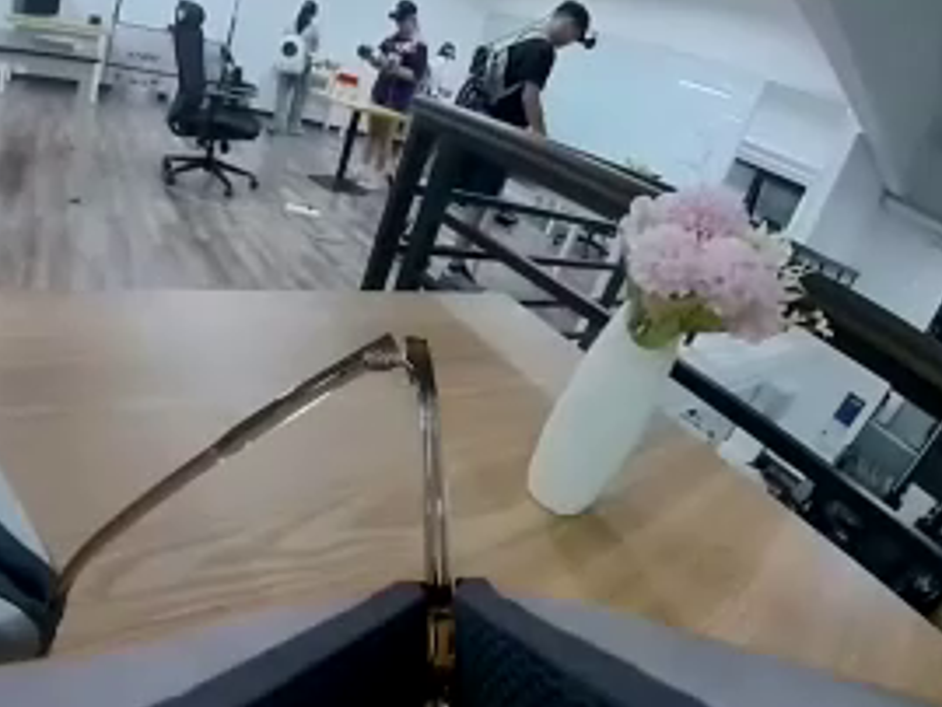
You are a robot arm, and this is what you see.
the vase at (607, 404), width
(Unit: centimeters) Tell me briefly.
Probably around 7.4 cm.
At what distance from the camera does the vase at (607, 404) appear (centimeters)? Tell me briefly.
Roughly 40.4 cm from the viewpoint.
